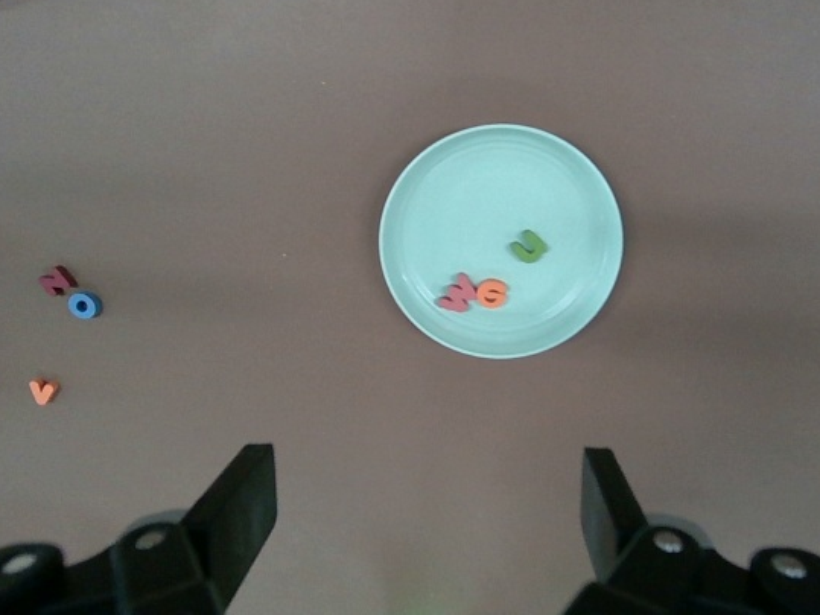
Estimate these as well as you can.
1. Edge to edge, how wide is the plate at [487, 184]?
Maybe 19.8 cm.
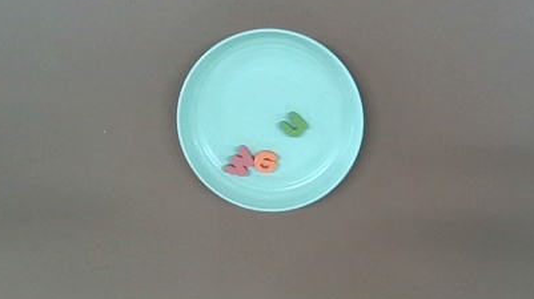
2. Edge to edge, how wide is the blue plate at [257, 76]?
Maybe 19.7 cm.
